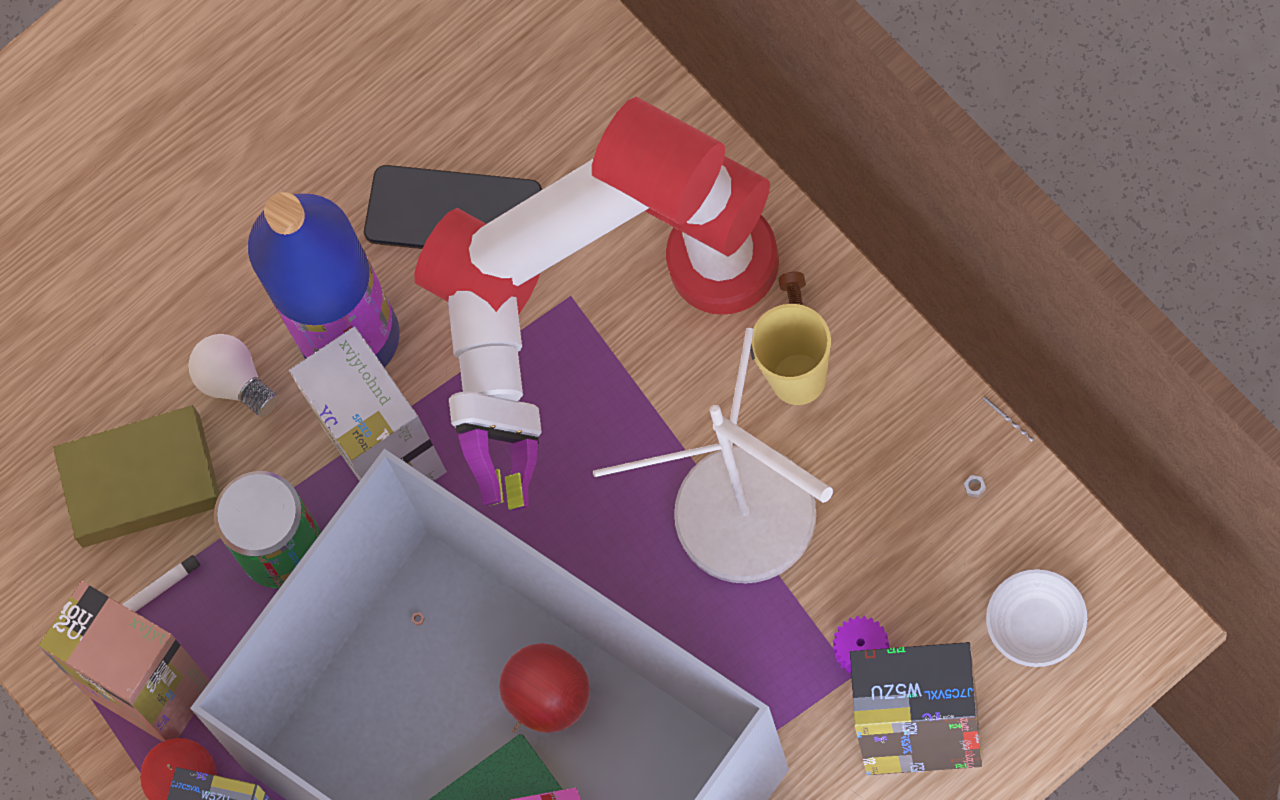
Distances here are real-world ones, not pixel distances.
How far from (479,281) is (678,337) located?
0.860 ft

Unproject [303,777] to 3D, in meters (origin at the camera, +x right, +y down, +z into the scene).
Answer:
(-0.283, 0.318, 3.484)

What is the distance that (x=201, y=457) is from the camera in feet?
11.66

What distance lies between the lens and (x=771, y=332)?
3.46 m

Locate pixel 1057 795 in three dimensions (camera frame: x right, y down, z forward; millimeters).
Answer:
(441, 417, 4368)

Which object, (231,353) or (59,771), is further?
(59,771)

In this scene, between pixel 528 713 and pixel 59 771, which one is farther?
pixel 59 771

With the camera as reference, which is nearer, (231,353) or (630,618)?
(630,618)

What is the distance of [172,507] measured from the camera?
11.623ft

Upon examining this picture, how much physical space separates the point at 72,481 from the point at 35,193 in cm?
28.5

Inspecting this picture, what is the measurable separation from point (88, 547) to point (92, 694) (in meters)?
0.15

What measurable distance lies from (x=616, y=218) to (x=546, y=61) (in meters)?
0.42

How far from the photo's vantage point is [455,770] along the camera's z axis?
3.47 m

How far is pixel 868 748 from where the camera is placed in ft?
10.97

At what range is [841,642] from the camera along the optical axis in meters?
3.45

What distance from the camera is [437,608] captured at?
3517 mm

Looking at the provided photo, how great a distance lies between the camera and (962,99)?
4.62m
